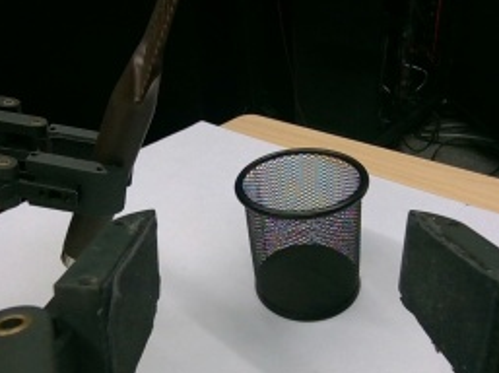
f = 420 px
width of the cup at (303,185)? 7.4 cm, roughly.
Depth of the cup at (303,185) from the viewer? It's about 32.9 cm away.
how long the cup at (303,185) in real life About 12.7 cm.
